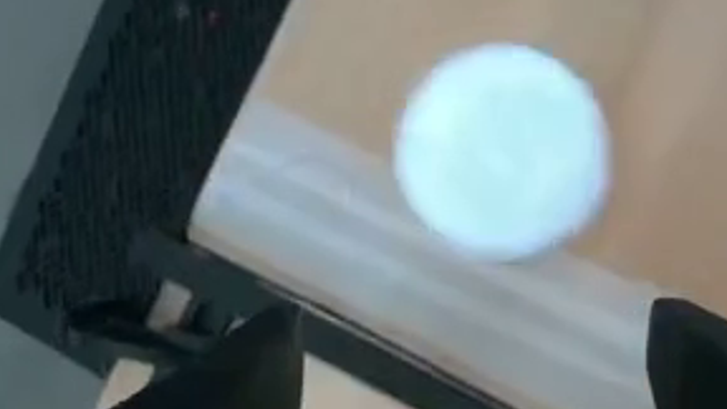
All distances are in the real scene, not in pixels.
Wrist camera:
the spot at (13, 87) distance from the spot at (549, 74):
1295 millimetres
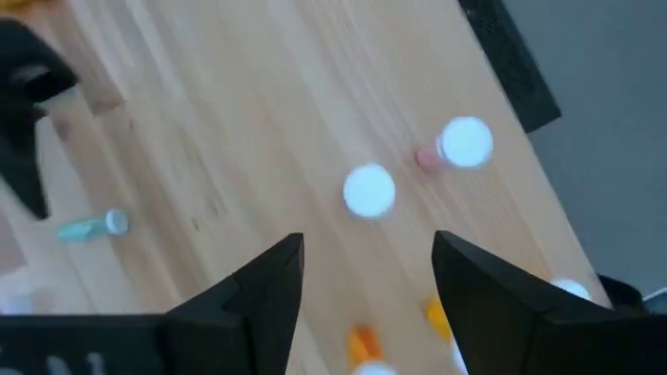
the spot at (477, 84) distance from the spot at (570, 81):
1217 millimetres
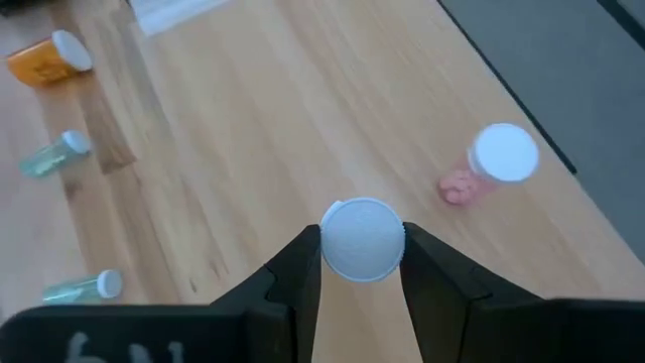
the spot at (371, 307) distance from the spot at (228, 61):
184 millimetres
